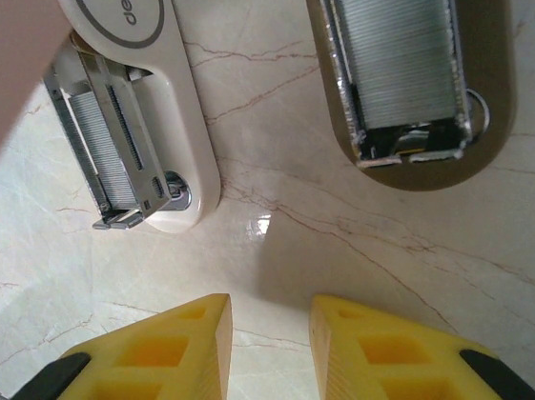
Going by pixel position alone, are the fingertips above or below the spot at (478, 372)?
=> In the picture, the fingertips are above the spot at (478, 372).
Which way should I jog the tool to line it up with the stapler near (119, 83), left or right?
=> Left, judging by the image.
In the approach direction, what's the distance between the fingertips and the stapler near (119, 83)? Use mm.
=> About 8 mm.
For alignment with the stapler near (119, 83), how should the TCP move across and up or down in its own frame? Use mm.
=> You'd move 31 mm left and 55 mm up.
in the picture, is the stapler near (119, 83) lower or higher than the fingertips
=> The stapler near (119, 83) is higher in the picture.
